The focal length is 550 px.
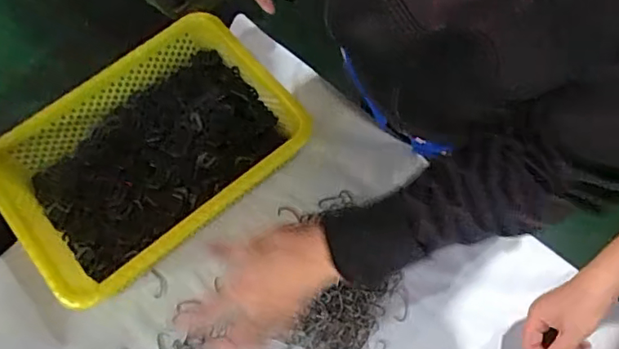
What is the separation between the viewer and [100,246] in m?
0.741

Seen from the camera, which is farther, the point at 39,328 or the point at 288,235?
the point at 39,328

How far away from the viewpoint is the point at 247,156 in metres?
0.754

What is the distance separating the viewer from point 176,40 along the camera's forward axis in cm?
81.0

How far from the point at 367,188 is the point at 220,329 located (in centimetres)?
26.2

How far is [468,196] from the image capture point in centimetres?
39.7

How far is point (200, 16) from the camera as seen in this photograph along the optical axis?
0.816 m

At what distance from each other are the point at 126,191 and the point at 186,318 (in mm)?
184

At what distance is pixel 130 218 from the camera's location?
0.744 m

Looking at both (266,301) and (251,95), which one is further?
(251,95)

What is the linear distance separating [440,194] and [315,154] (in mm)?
384

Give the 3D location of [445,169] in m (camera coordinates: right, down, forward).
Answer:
(0.103, -0.004, 0.411)

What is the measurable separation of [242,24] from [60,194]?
386 millimetres

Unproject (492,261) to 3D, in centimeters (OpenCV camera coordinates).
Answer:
(23.3, 11.1, 69.0)

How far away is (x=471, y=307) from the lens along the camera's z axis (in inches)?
26.73

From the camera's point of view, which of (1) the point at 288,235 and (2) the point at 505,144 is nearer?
(2) the point at 505,144

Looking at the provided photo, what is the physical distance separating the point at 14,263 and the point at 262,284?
1.527ft

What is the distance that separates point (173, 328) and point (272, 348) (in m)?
0.128

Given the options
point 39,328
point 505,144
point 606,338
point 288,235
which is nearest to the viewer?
point 505,144

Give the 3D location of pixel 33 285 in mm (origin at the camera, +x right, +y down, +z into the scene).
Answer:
(-360, 146, 762)

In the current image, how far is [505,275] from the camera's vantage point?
2.238ft

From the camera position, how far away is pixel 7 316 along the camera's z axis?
735 mm

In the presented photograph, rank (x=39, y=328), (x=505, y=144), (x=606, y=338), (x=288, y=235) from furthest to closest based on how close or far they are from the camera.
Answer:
(x=39, y=328) > (x=606, y=338) > (x=288, y=235) > (x=505, y=144)
